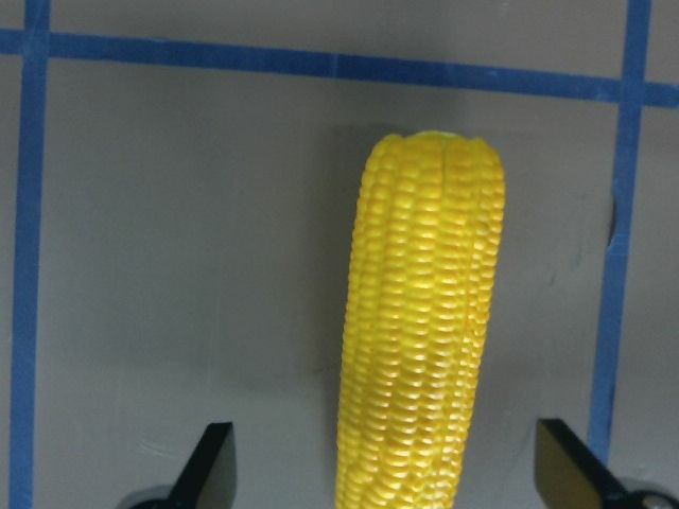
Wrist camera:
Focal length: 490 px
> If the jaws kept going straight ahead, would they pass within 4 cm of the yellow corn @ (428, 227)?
no
